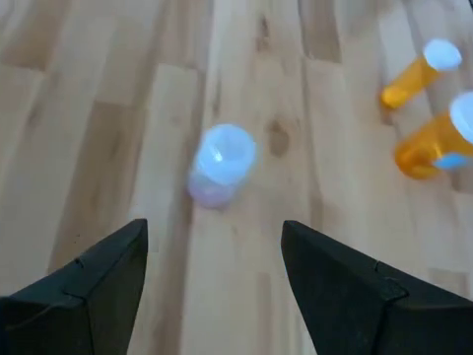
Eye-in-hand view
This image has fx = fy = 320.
To face the small whitish bottle at pixel (226, 154) head-on, the hand should translate 1 cm right and 1 cm up.
The TCP must translate sideways to align with the small orange bottle at pixel (456, 139), by 18 cm right.
The forward distance from the fingertips along the approach axis to the small orange bottle at pixel (456, 139) is 12 cm.
Projected onto the approach axis, the distance from the fingertips to the small whitish bottle at pixel (226, 154) comes to 8 cm.
